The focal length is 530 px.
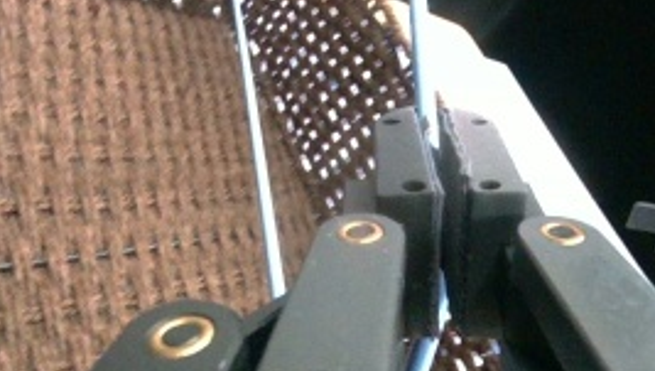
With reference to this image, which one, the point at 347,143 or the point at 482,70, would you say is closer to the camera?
the point at 347,143

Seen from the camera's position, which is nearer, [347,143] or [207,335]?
[207,335]

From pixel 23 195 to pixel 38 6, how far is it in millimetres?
122

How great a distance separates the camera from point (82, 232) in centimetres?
24.9

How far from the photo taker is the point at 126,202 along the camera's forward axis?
27.0 cm

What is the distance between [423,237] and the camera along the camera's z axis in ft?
0.295

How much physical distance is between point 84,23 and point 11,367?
0.196 meters

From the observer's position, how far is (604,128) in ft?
4.140

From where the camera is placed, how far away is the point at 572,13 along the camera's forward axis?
4.372ft

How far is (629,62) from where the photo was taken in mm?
1220

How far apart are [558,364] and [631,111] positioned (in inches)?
53.42

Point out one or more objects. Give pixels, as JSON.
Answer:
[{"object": "thin wire", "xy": [420, 72]}]

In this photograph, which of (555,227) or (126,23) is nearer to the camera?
(555,227)

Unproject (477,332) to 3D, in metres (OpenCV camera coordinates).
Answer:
(0.027, 0.026, 0.091)

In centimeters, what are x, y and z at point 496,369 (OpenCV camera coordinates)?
(8.3, 9.1, 25.1)

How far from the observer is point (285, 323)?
0.206ft

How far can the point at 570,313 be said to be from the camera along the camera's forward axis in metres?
0.060

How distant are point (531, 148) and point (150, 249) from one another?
1.803 feet
